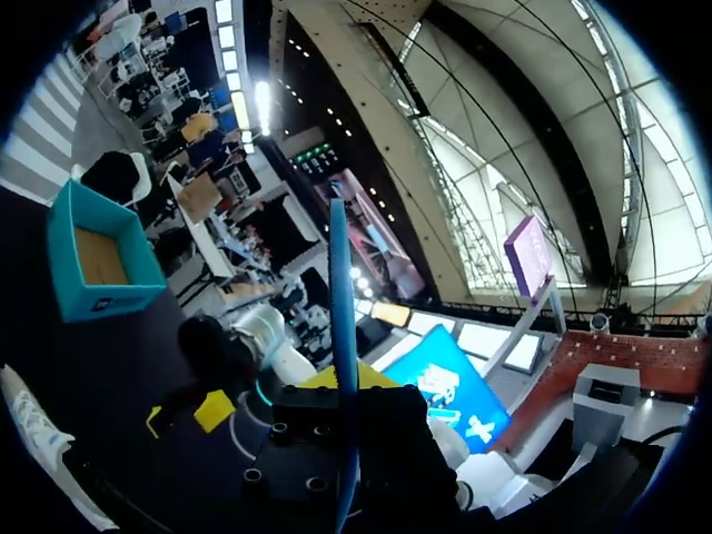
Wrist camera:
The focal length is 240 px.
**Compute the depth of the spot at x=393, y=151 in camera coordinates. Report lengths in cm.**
578.5 cm.

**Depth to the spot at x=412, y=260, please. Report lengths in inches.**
274.0 in.

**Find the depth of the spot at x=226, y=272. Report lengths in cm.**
205.4 cm.

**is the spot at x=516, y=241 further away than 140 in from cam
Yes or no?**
No.

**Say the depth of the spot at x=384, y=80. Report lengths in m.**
5.126 m.

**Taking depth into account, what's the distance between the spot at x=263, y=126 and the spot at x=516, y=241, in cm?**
699.4 cm.

